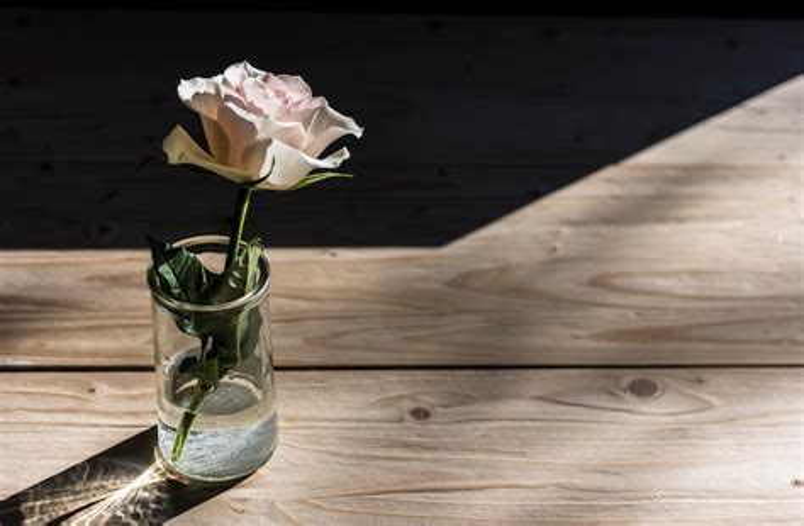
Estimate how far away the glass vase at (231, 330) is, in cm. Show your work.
Edges: (206, 235), (218, 481)
Actual size: about 12.8 cm
Size in pixels = sqrt((218 - 206)^2 + (481 - 235)^2) = 246 px
Focal length: about 2130 px
Depth = focal length * actual size / size in pixels = 2130 * 12.8 / 246 = 110.8 cm
